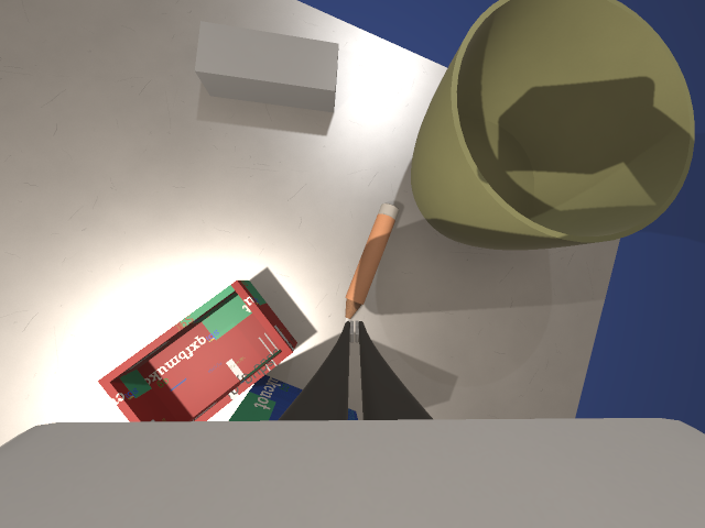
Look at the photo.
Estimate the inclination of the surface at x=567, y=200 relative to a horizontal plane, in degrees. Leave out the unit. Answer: 81
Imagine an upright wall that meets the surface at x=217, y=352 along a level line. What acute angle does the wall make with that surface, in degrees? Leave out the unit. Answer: 90
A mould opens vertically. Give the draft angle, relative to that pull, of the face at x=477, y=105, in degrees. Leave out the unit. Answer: 15
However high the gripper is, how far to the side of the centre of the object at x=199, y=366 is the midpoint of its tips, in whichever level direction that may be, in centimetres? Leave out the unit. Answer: 9.7
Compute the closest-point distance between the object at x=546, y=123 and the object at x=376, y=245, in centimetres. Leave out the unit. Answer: 1.6
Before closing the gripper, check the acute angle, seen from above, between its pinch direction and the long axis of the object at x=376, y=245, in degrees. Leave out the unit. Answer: 68
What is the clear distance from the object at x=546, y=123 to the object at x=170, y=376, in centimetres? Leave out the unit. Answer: 13.1
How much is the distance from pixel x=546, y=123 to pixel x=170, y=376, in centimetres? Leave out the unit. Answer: 33.3
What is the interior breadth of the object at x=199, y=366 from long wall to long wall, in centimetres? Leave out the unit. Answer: 4.9
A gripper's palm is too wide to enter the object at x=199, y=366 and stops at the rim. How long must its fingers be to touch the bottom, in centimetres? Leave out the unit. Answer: 2.2
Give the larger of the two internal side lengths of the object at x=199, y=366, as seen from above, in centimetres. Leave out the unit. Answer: 8.8
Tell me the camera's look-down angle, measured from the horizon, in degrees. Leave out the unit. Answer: 83
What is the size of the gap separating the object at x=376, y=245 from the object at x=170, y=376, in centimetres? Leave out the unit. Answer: 3.8
